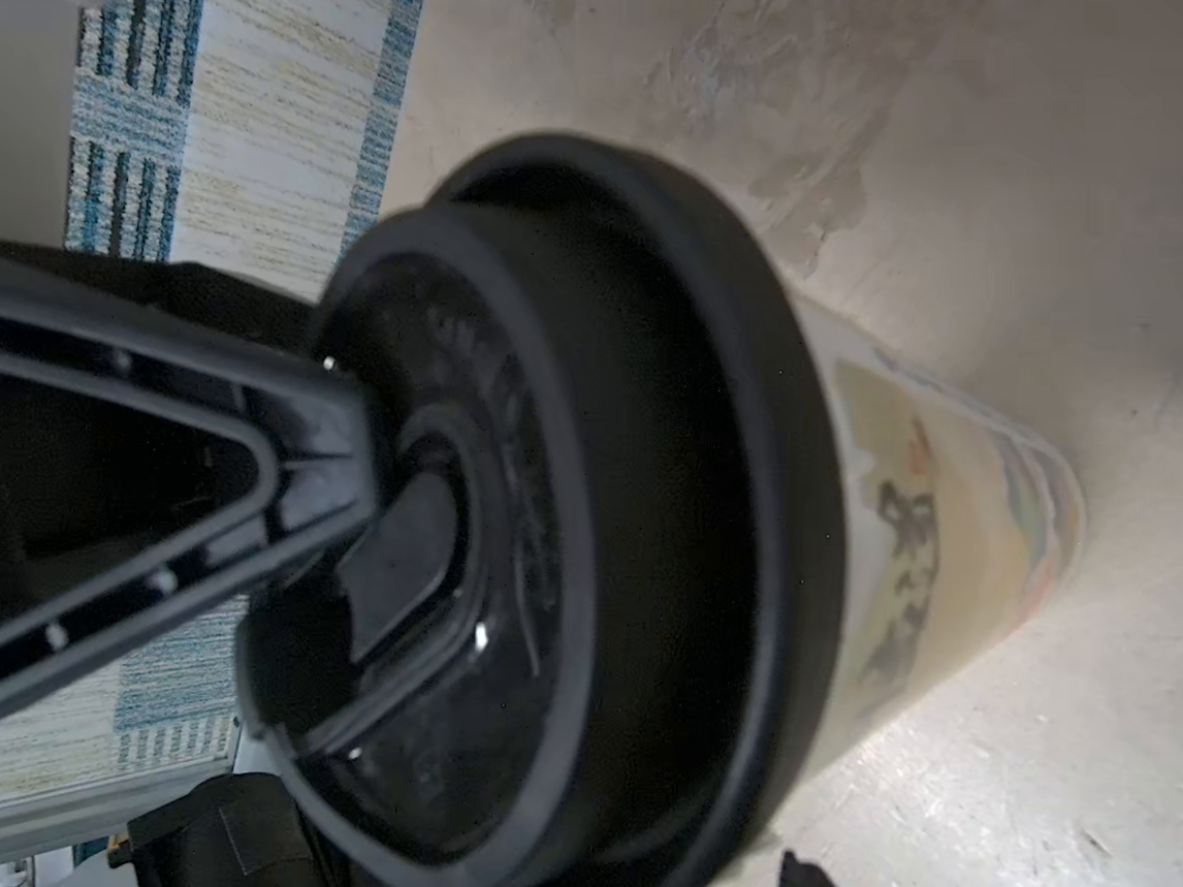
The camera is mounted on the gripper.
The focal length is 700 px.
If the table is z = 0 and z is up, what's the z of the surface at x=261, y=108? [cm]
5.9 cm

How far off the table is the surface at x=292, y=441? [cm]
18.8 cm

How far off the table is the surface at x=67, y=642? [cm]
20.8 cm

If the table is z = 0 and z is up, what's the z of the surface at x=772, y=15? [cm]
0.0 cm

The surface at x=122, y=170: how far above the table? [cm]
13.1 cm

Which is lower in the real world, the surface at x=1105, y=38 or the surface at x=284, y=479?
the surface at x=1105, y=38

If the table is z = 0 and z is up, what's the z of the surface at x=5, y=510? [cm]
21.4 cm

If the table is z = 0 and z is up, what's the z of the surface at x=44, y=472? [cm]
21.0 cm

